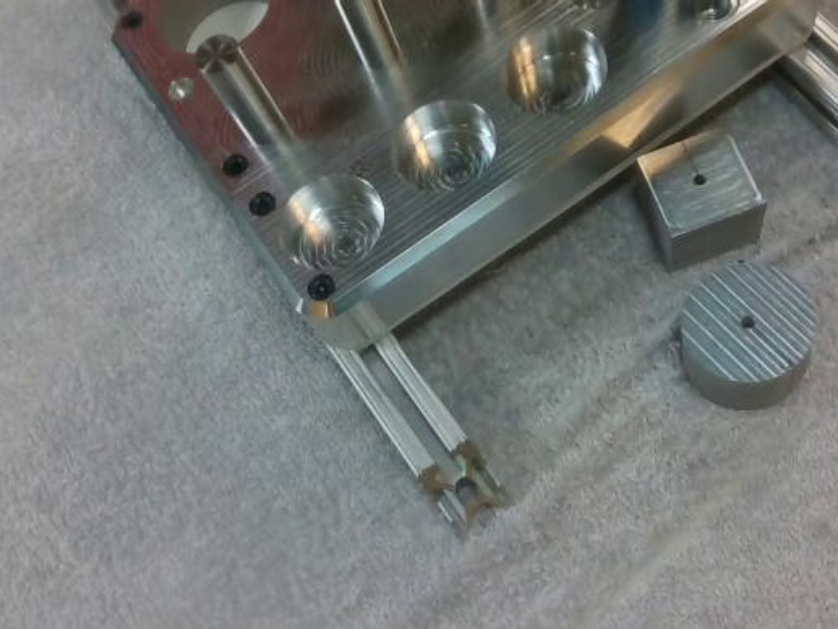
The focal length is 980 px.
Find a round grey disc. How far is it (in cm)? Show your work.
Pixel: (751, 320)
Edges: (729, 405), (764, 265)
Apparent size = sqrt((764 - 729)^2 + (405 - 265)^2) = 144 px
Actual size ≈ 5.5 cm
Distance = focal length * actual size / apparent size = 980 * 5.5 / 144 = 37.4 cm
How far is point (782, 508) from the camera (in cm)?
37.1
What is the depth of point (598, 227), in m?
0.422
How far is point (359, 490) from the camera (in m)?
0.395
